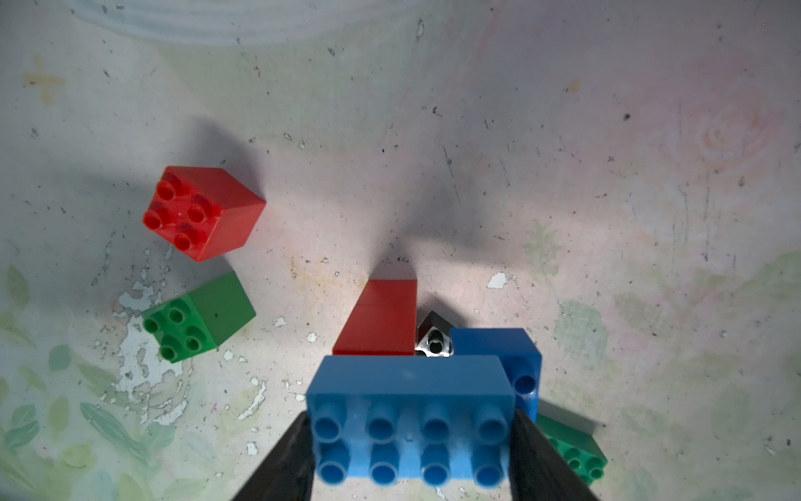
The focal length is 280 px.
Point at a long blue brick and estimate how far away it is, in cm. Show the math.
Pixel: (407, 416)
Endpoints: (311, 421), (511, 421)
Span in the image = 511 - 311 = 200 px
Actual span ≈ 5.4 cm
Depth = focal length * actual span / span in the image = 280 * 5.4 / 200 = 7.6 cm
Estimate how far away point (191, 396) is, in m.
0.21
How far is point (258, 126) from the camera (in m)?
0.17
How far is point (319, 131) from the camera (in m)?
0.17
